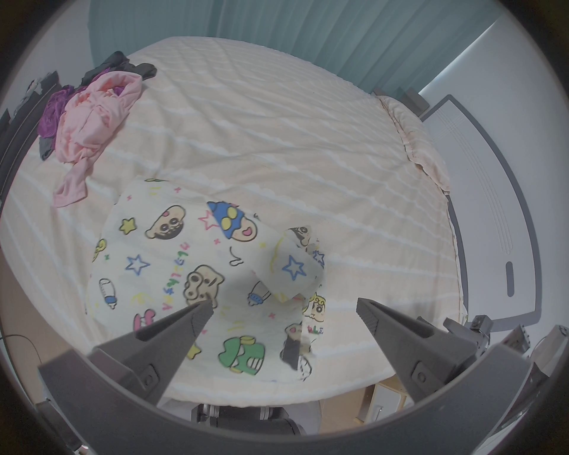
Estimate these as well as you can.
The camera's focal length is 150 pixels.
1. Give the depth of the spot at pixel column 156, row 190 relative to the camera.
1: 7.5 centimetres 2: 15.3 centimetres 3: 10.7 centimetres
2
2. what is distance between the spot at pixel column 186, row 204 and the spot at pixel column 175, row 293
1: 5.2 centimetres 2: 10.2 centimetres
2
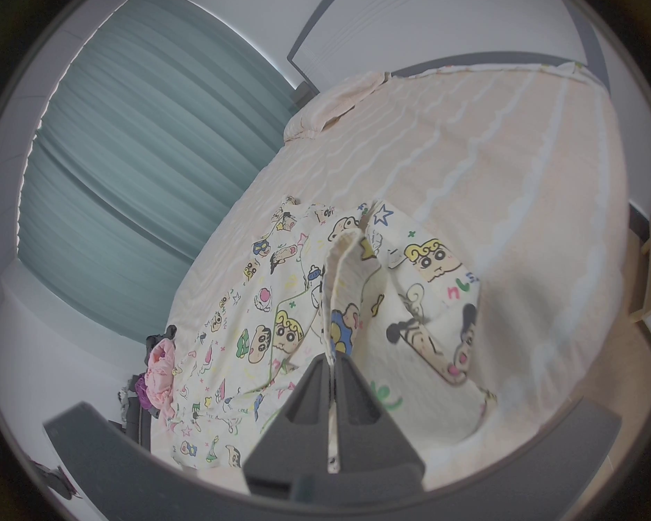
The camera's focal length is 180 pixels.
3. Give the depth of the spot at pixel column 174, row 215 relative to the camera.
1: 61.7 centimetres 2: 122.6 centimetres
2
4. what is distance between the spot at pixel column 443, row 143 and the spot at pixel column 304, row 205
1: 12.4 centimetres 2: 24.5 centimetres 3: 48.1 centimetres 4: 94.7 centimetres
2
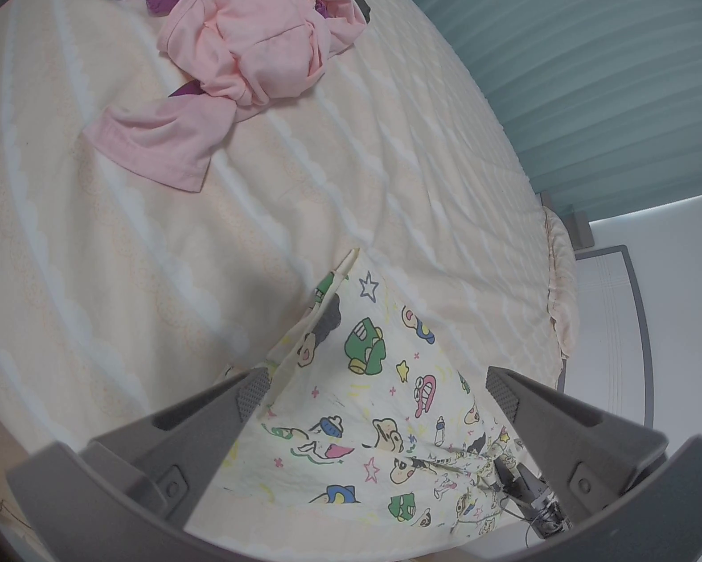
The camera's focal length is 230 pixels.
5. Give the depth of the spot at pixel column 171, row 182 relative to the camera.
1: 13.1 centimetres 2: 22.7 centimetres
1
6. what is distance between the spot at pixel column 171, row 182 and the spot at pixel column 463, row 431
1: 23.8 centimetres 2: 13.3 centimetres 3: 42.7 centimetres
3
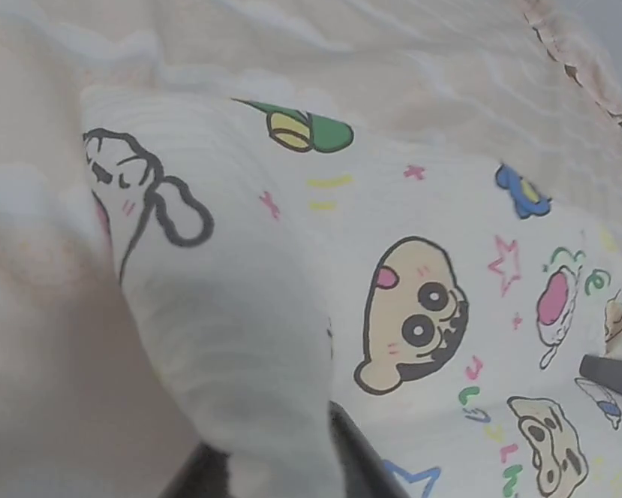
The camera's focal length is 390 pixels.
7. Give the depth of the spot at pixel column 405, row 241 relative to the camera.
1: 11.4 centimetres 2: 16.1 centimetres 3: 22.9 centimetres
1
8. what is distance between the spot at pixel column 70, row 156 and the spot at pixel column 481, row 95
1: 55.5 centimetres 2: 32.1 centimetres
2
